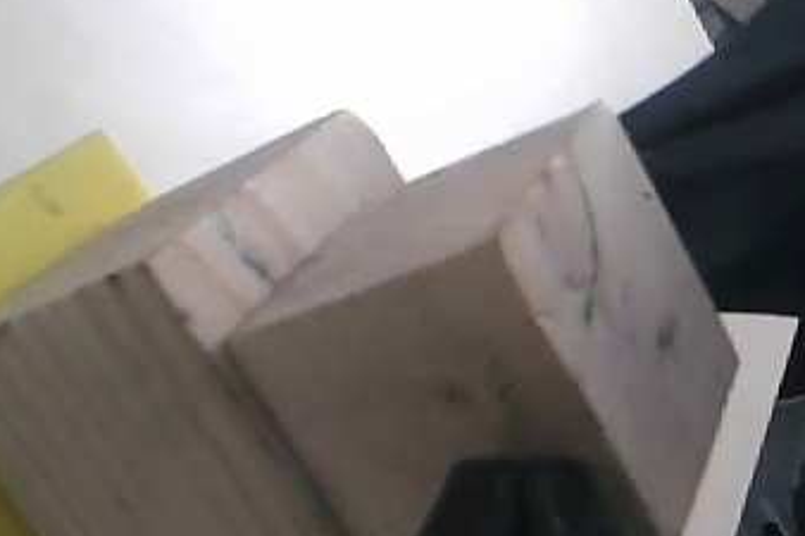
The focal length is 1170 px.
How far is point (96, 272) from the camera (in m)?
0.14
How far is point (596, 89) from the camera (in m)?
0.70
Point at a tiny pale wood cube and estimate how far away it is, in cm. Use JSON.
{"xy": [518, 310], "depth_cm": 11.3}
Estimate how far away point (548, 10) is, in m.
0.68
